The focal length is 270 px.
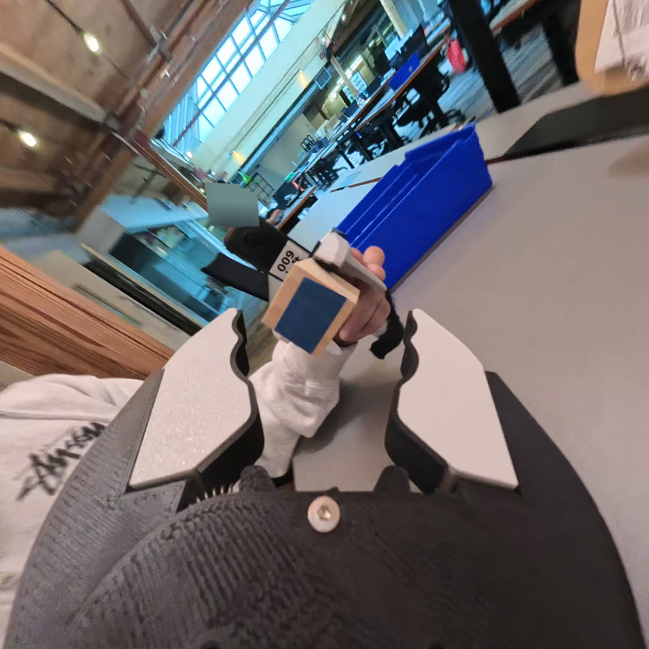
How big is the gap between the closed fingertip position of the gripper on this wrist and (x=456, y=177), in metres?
0.423

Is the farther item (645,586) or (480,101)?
(480,101)

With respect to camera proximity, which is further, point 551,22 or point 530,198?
point 551,22

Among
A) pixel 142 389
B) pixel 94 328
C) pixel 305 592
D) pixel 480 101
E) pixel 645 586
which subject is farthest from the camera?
pixel 480 101

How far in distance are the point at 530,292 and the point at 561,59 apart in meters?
2.484

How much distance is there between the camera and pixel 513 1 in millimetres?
1523

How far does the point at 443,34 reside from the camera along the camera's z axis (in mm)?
4000

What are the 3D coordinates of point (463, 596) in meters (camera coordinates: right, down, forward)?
(0.021, 0.041, 0.041)

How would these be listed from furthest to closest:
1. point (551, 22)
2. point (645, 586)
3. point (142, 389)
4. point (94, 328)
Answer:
1. point (551, 22)
2. point (94, 328)
3. point (645, 586)
4. point (142, 389)

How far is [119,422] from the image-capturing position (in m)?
0.071

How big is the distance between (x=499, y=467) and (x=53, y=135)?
558.3 centimetres

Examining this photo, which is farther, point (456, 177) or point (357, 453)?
point (456, 177)

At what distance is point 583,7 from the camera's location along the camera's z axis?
253mm

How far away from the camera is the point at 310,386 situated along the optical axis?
33.9 centimetres

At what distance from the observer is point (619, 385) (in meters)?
0.189

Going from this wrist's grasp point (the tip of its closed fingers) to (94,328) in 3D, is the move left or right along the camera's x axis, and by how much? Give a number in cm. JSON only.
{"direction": "left", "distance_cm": 62.9}

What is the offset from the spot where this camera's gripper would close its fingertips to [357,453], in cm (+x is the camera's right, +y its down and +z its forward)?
(3.8, 15.6, 16.8)

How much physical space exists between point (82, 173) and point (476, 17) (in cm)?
561.7

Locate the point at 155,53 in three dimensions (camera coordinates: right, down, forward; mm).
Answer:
(-2166, -3469, 3486)

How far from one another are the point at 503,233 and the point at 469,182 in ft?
0.433

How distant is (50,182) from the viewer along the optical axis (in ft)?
12.691

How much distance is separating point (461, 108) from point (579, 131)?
4098mm

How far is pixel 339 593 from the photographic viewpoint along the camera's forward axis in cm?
4.1

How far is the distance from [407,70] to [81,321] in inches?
142.18

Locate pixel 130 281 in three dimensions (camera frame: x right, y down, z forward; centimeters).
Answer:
(-281.8, -62.2, 395.8)

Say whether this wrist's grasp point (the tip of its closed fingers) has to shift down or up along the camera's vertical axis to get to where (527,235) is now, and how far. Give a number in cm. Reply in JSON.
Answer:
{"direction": "up", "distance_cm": 10.2}

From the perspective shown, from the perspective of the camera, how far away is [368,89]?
4.167 meters
